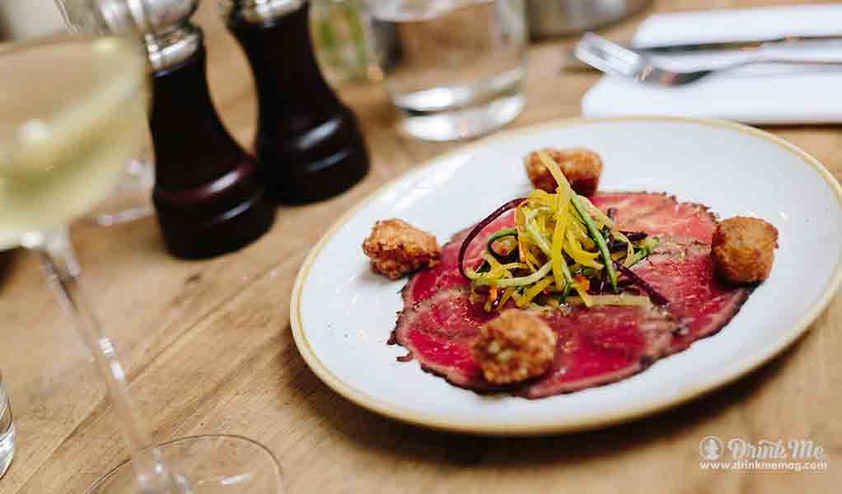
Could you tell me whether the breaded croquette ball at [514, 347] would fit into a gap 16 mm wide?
No.
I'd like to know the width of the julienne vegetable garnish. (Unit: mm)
89
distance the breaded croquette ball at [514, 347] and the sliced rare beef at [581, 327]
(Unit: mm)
46
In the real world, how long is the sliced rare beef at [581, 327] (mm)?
164
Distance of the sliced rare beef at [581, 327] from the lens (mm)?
605
